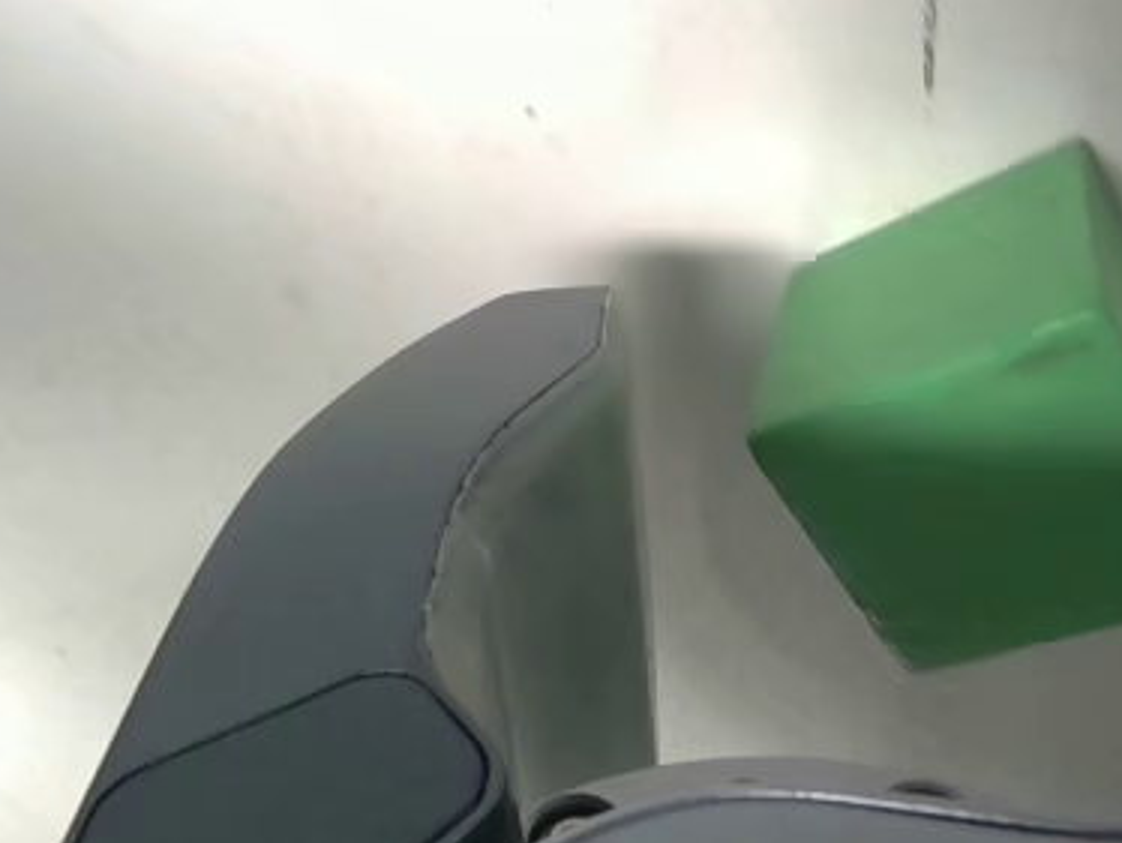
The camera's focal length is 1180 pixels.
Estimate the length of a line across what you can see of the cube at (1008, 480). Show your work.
True size ≈ 5.4 cm
Endpoints: (888, 223), (1079, 633)
Apparent size = √((1079 - 888)² + (633 - 223)²) = 452 px
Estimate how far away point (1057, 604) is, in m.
0.127
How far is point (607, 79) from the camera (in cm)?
15.0
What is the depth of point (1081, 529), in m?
0.122
